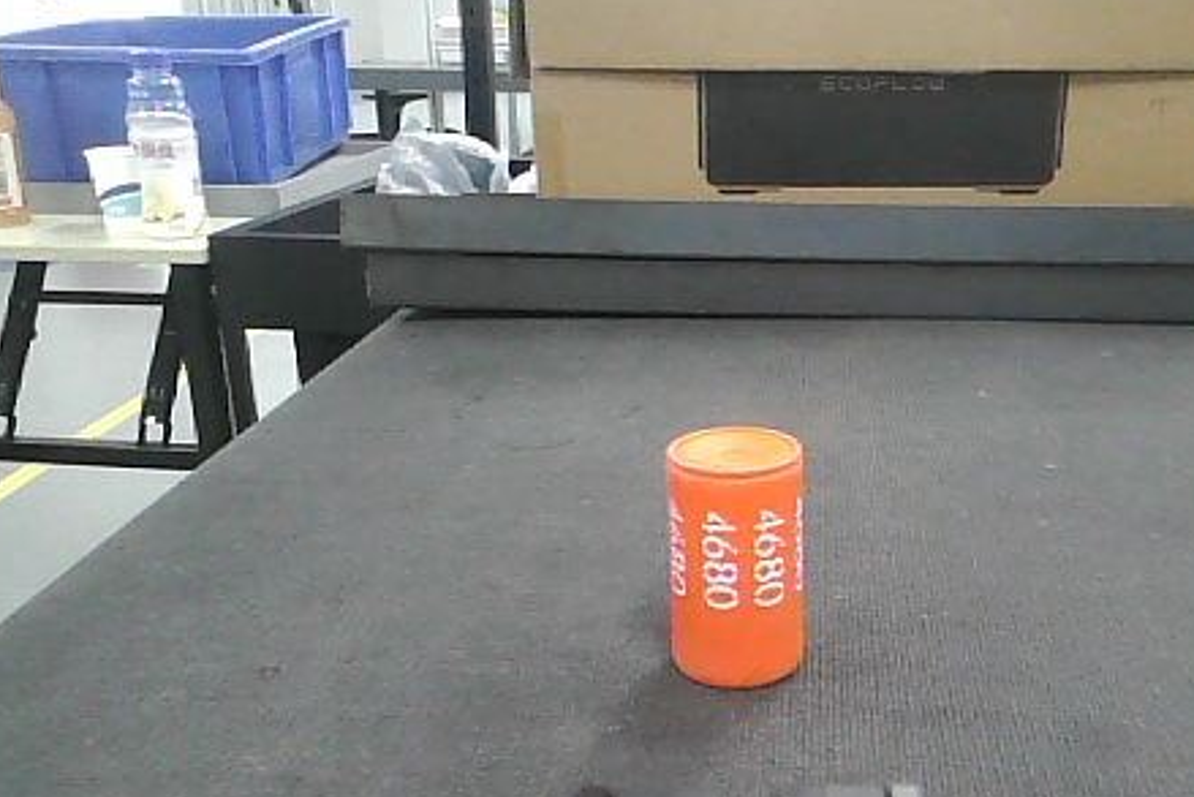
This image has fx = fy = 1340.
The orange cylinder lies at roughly 440 millimeters from the camera.
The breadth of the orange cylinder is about 45 millimeters.
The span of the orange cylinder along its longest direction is 89 millimeters.
